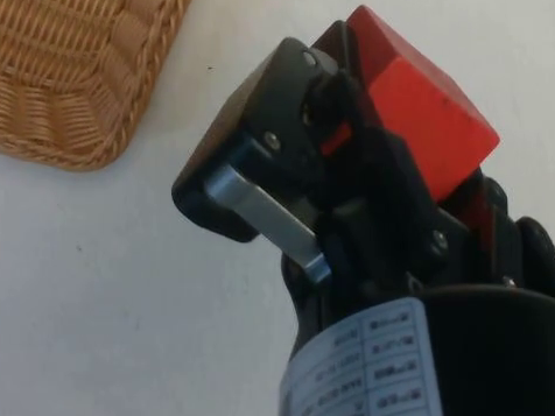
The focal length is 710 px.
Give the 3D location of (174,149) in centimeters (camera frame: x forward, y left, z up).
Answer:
(54.3, 7.9, 4.5)

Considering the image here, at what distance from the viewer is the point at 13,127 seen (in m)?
0.47

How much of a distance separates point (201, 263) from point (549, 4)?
340 millimetres

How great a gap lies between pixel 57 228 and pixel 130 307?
0.300ft

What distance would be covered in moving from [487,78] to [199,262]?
0.28 meters

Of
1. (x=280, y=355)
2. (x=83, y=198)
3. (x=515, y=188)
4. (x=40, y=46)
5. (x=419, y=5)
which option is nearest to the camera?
(x=40, y=46)

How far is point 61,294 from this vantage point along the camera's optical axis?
0.59 m

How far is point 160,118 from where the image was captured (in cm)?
53.0

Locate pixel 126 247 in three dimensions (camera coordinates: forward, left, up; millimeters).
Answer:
(575, 121, -32)

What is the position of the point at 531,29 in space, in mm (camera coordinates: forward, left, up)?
(535, -193, 136)

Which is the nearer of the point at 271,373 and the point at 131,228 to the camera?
the point at 131,228

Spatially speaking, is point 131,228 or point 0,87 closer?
point 0,87

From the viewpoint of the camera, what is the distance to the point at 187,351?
62.9cm

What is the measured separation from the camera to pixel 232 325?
0.62 m

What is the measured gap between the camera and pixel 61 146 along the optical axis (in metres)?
0.47

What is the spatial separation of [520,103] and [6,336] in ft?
1.51

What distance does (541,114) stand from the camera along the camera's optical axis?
0.57 metres

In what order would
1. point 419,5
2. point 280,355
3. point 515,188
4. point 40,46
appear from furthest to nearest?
point 280,355
point 515,188
point 419,5
point 40,46

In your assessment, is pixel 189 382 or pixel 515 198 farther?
pixel 189 382

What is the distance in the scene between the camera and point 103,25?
18.87 inches

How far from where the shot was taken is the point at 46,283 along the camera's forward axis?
1.908 feet

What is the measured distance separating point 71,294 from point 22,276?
4.0 centimetres

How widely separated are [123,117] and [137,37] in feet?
0.17
